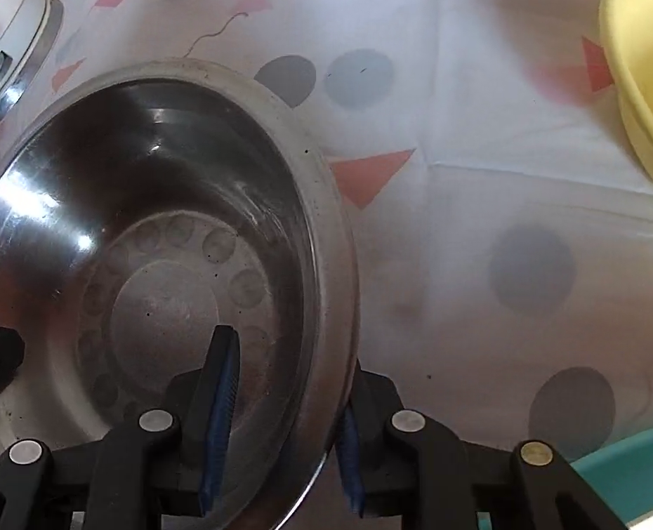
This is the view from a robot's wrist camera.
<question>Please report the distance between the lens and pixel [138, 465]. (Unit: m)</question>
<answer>That's 0.064 m.</answer>
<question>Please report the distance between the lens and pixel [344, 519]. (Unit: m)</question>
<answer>That's 0.132 m.</answer>
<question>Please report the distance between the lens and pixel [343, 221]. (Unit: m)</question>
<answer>That's 0.105 m.</answer>
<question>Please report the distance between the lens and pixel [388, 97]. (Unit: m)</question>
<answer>That's 0.165 m.</answer>
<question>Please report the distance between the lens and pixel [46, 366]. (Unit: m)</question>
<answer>That's 0.148 m.</answer>
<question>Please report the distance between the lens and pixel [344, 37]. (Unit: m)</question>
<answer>That's 0.178 m.</answer>
